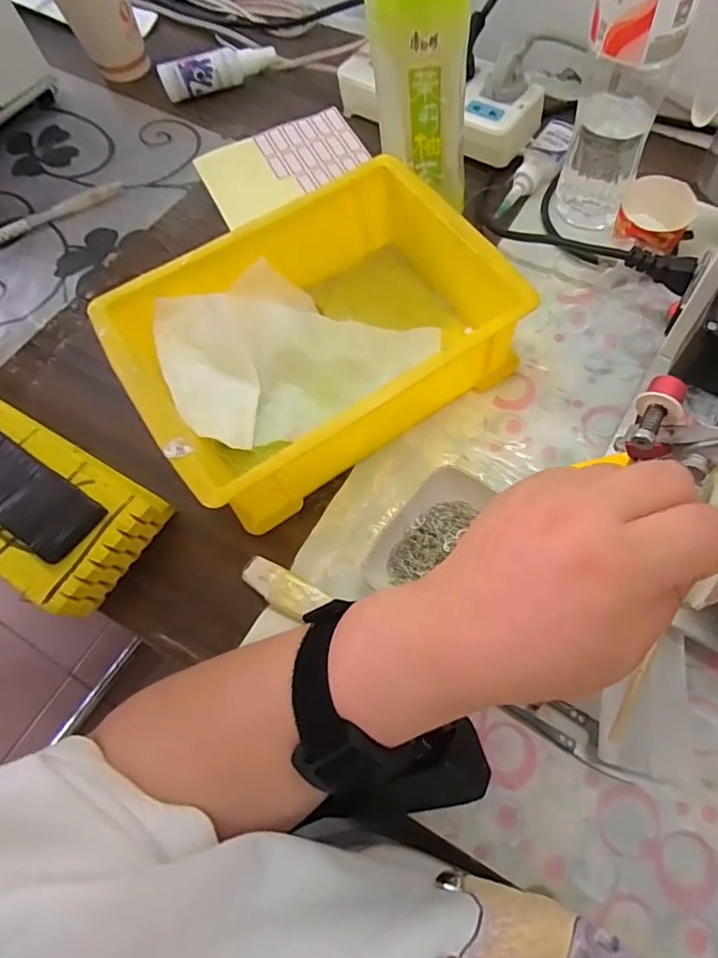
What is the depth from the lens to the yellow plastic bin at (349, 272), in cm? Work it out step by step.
Opposite edges: (152, 438), (476, 228)
True span parallel to the image plane: about 27.3 cm
Span in pixels = sqrt((476 - 152)^2 + (438 - 228)^2) = 386 px
Focal length: about 520 px
Distance = focal length * true span / span in pixels = 520 * 27.3 / 386 = 36.8 cm
